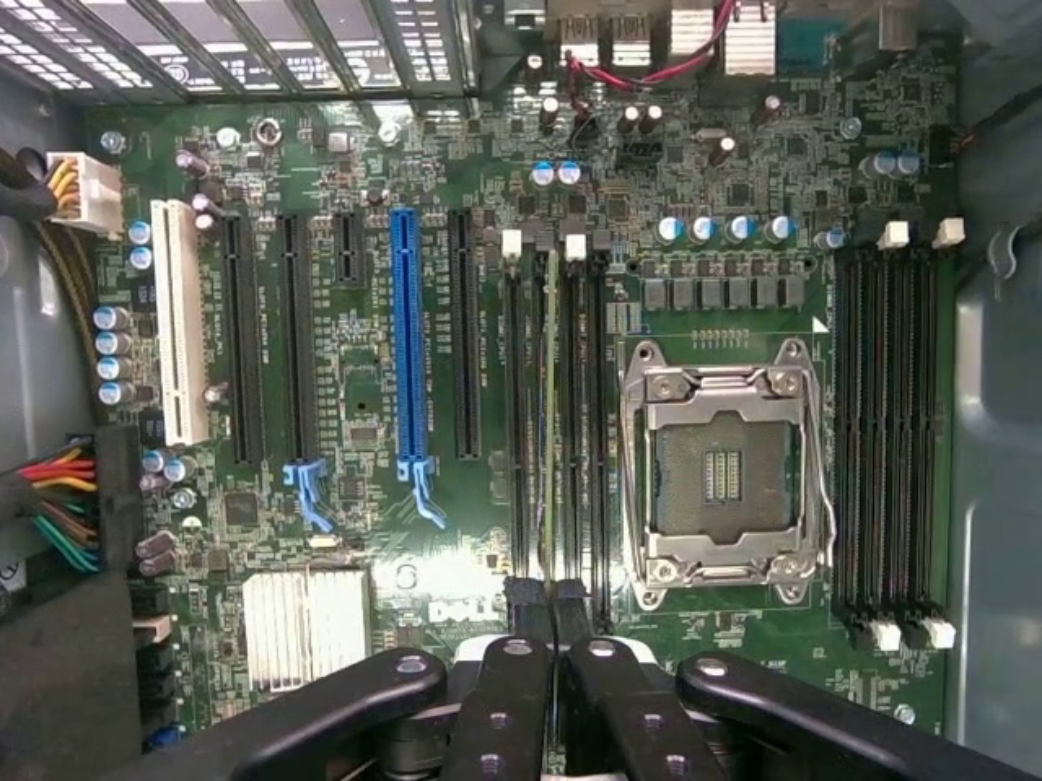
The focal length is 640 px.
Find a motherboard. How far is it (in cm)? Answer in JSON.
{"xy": [609, 340], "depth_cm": 24.1}
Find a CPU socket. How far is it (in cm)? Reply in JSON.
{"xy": [725, 500], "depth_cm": 24.3}
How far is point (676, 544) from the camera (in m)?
0.242
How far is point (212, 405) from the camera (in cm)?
23.9
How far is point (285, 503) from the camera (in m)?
0.242
